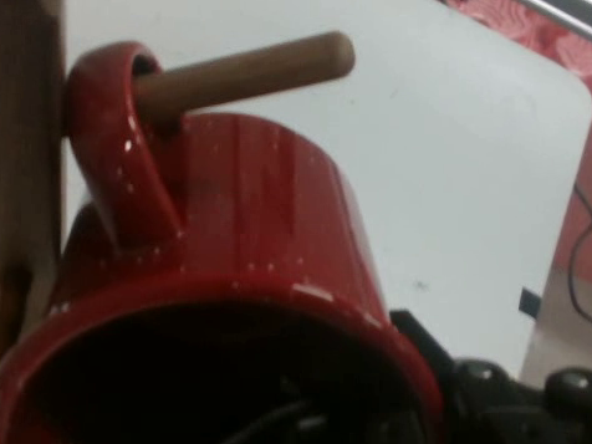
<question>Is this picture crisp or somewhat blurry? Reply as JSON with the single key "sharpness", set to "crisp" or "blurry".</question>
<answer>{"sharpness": "blurry"}</answer>
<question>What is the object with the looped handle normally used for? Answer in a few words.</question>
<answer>Holding drinks</answer>
<question>I want to know how far pixel 167,75 is from the camera. Round it. Tell me briefly.</question>
<answer>About 15cm.</answer>
<question>What depth would a depth sensor at the camera report for pixel 445,171? Round it. Tell me briefly.</question>
<answer>It's about 53cm away.</answer>
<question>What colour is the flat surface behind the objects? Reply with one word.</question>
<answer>White</answer>
<question>Of the peg at 246,71 and pixel 153,36, which sits deeper in the scene? Tell me briefly.</question>
<answer>That would be pixel 153,36.</answer>
